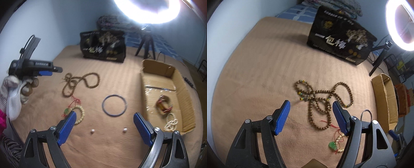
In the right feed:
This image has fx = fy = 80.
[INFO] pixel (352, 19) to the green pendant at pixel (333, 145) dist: 36.4 cm
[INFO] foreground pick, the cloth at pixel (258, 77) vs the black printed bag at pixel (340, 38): the cloth
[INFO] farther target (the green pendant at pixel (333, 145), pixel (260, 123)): the green pendant at pixel (333, 145)
